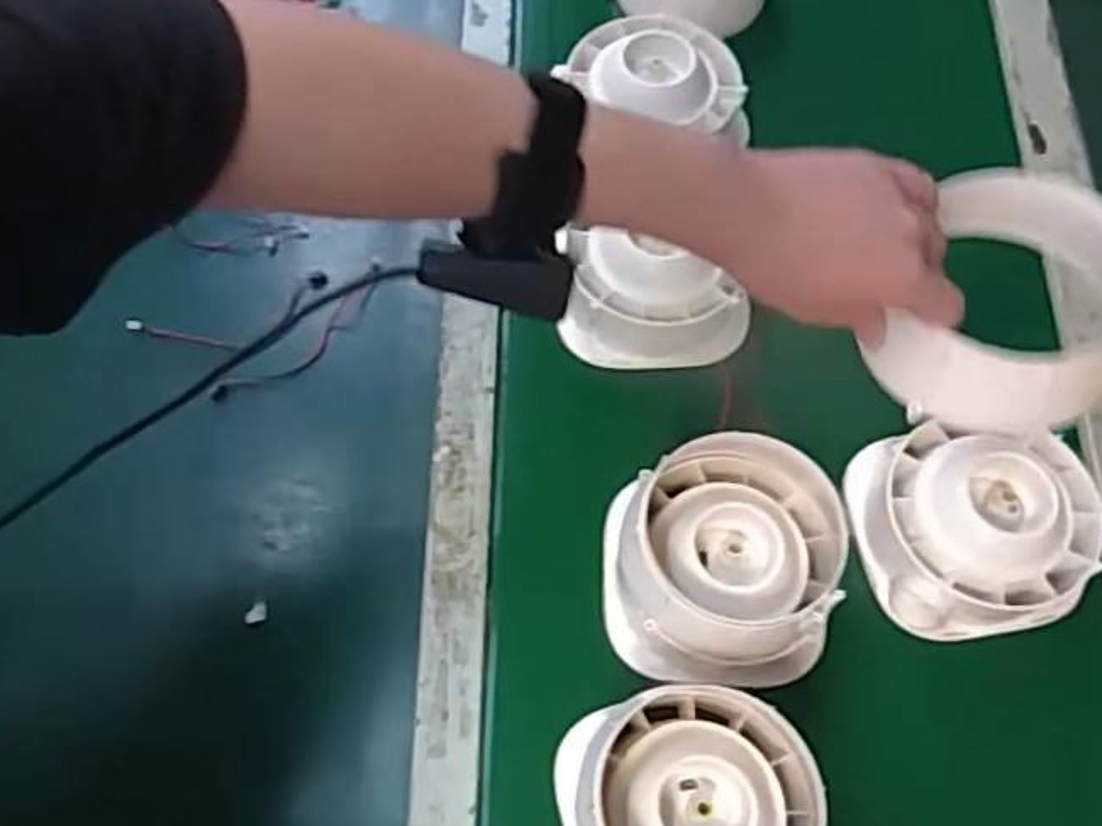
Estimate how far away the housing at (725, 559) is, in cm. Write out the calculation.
Edges: (727, 430), (725, 685)
Actual size ≈ 15.3 cm
Size in pixels = √((727 − 725)² + (685 − 430)²) = 255 px
Focal length ≈ 960 px
Depth = focal length × actual size / size in pixels = 960 × 15.3 / 255 = 57.6 cm
